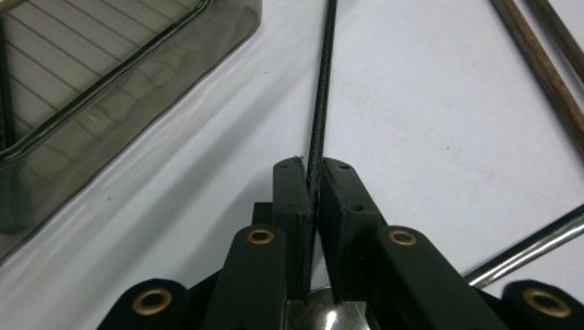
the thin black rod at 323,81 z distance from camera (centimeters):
14.1
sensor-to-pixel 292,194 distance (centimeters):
8.3
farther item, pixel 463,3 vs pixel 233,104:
pixel 463,3
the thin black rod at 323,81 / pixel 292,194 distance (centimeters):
7.4
